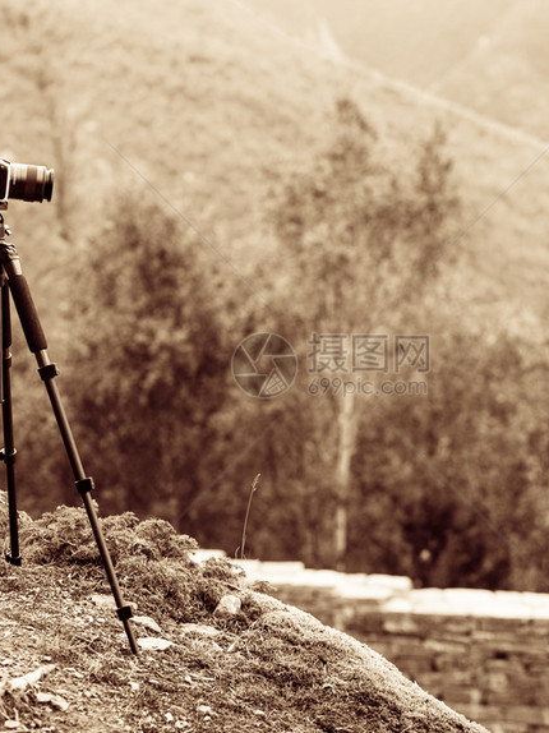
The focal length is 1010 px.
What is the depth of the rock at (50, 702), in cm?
392.0
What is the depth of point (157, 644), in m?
4.586
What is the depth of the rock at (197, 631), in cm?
485.9
